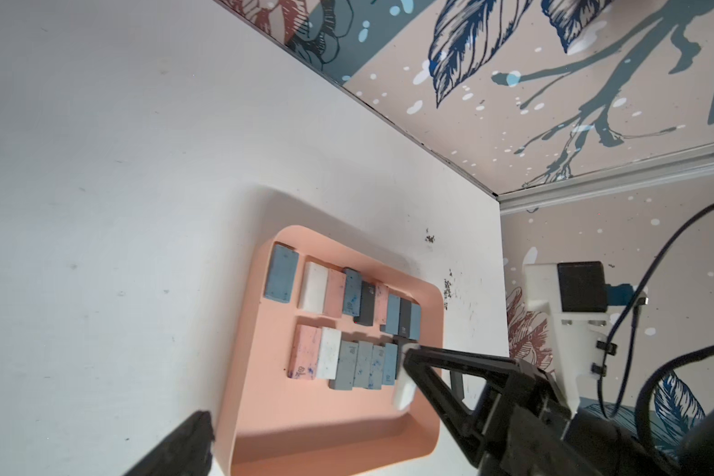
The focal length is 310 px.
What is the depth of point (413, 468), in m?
0.40
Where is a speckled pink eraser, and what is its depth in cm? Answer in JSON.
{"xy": [307, 337], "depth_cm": 28.3}
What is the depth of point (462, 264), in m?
0.57
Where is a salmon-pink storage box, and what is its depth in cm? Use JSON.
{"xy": [301, 435], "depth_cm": 28.0}
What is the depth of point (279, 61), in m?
0.31
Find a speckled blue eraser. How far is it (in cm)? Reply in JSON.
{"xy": [283, 259], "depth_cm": 27.5}
